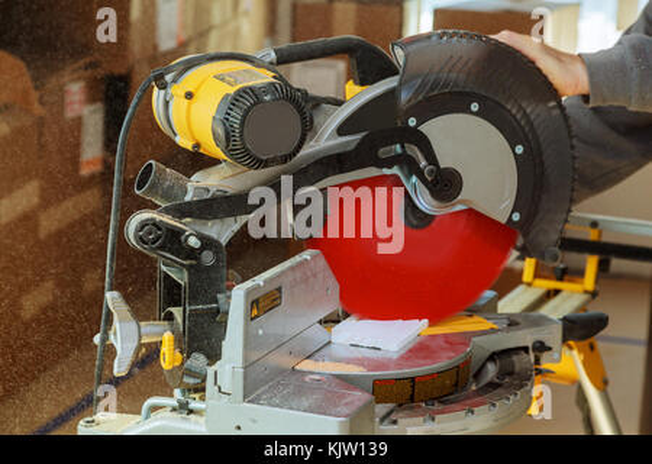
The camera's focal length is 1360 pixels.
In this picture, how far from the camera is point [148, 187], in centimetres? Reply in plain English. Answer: Point [148, 187] is at a depth of 175 cm.
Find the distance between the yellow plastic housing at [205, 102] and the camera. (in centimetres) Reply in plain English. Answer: From the viewpoint of this photo, the yellow plastic housing at [205, 102] is 172 cm away.
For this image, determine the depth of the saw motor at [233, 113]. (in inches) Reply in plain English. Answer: In camera coordinates, the saw motor at [233, 113] has a depth of 66 in.
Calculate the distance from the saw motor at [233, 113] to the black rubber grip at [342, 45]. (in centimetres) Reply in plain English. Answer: Taking depth into account, the saw motor at [233, 113] and the black rubber grip at [342, 45] are 26 cm apart.
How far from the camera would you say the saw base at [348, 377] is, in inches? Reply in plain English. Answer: The camera is separated from the saw base at [348, 377] by 70 in.
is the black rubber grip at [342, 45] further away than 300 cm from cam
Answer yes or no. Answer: no
